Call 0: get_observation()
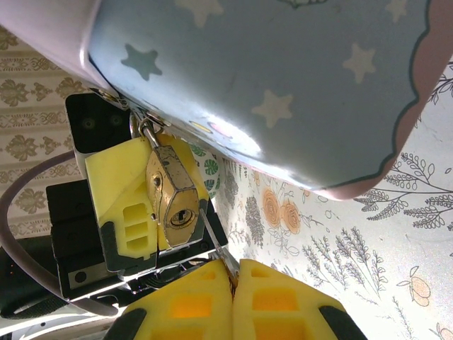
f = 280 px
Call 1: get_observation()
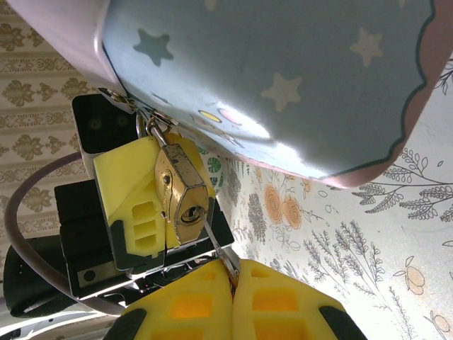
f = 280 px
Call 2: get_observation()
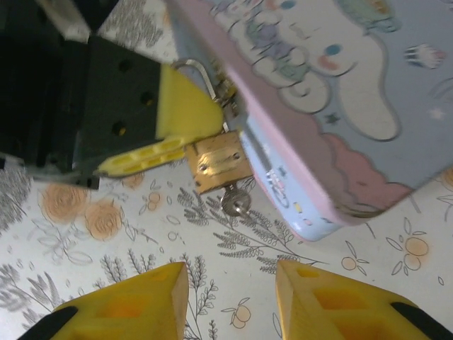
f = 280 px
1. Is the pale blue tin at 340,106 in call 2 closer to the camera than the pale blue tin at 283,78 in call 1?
nope
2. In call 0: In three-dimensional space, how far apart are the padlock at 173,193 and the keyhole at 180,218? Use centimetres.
1.2
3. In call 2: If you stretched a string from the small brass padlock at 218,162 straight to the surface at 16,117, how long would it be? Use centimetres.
8.6
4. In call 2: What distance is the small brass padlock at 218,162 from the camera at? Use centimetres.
13.7
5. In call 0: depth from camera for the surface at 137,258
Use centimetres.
14.3
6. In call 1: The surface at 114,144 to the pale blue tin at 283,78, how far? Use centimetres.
17.6
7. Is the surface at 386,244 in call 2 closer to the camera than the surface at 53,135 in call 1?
yep
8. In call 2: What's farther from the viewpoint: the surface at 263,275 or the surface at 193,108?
surface at 263,275
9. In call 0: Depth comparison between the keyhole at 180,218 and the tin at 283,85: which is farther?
keyhole
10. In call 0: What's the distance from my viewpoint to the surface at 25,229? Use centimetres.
72.9
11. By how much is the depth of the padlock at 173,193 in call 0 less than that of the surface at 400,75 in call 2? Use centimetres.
2.3
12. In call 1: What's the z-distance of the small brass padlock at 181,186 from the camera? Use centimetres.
9.4
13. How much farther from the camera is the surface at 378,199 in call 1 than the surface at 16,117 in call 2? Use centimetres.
4.0
